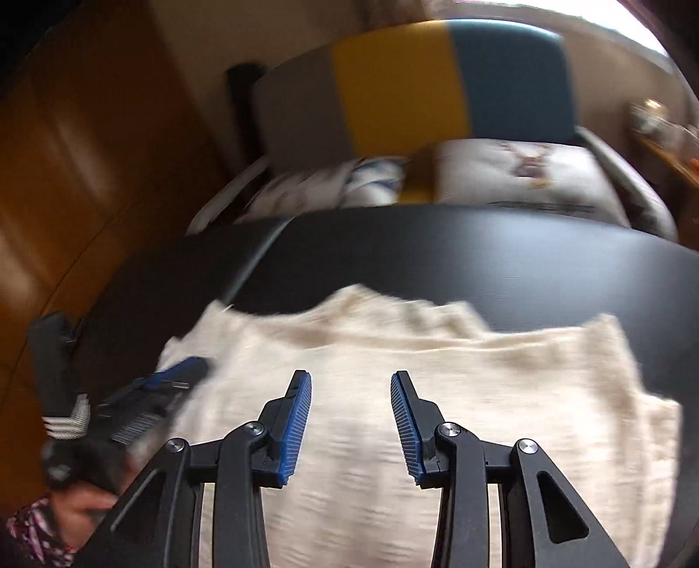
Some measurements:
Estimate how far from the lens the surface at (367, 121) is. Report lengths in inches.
27.8 inches

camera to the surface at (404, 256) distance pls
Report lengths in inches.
11.8 inches

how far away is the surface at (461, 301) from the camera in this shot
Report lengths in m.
0.237 metres

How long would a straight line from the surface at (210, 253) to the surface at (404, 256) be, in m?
0.381 metres

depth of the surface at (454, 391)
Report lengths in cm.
15.8 centimetres

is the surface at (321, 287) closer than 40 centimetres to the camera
yes

